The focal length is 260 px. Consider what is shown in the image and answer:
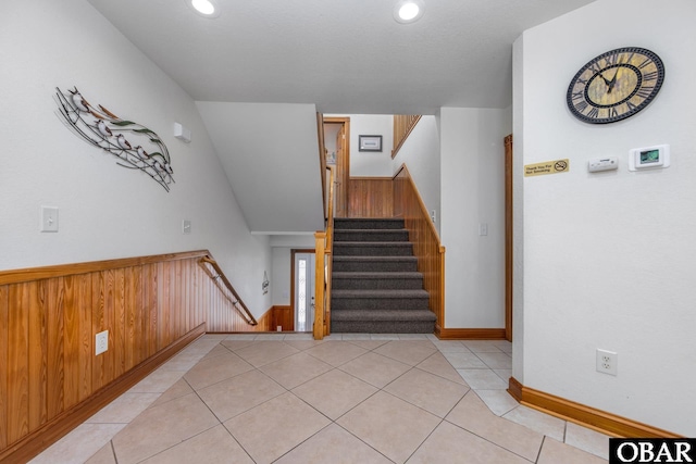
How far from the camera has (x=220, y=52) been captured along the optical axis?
1744mm

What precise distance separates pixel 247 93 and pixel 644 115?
2621 mm

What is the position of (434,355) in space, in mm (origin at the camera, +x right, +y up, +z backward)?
(718, -1029, -2145)

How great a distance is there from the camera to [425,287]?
2.97m

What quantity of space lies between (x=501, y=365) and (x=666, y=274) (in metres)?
1.19

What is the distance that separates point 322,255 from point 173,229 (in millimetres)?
1250

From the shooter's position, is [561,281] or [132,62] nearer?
[561,281]

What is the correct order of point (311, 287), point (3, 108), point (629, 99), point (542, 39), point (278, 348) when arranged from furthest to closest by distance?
point (311, 287)
point (278, 348)
point (542, 39)
point (629, 99)
point (3, 108)

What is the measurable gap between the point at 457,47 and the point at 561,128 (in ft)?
2.68

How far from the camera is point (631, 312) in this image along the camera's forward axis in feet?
4.13

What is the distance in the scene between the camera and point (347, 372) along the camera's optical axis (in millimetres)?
1863

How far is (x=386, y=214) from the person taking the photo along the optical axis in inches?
212

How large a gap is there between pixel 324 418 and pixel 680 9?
2605mm

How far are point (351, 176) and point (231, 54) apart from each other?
12.5 feet

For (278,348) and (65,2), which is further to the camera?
(278,348)

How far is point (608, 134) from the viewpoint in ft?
4.29

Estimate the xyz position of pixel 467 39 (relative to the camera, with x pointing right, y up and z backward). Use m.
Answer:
(0.74, 1.19, -1.60)

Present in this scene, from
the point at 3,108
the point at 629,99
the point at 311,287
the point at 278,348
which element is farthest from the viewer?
the point at 311,287

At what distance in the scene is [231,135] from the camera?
108 inches

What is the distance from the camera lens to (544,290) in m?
1.49

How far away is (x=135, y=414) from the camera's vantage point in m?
1.41

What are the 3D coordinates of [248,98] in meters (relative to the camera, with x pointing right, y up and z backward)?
(-0.91, 1.23, -2.38)
